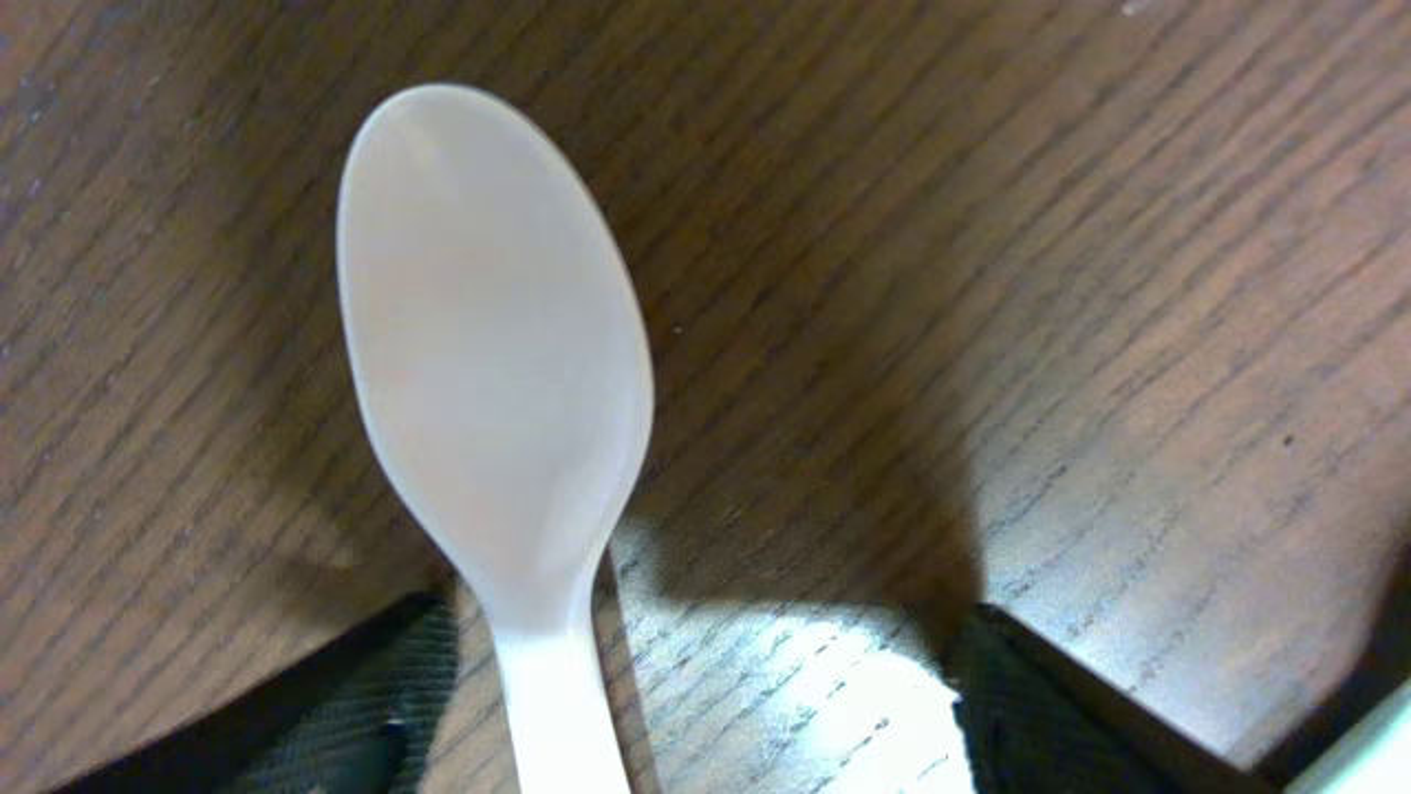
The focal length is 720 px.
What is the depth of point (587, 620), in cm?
9.6
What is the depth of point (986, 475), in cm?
9.0
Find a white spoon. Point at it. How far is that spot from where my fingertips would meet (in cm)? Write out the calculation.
Where the fingertips would meet: at (697, 656), depth ≈ 9.5 cm
White spoon: at (497, 420), depth ≈ 8.7 cm
Forward = object depth - fingertip depth = 8.7 - 9.5 = -0.8 cm
Right of the fingertips ≈ -2.4 cm
Down from the fingertips ≈ -3.2 cm
Distance = sqrt(forward^2 + right^2 + down^2) = sqrt((-0.8)^2 + (-2.4)^2 + (-3.2)^2) = 4.1 cm
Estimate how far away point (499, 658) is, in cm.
9.8
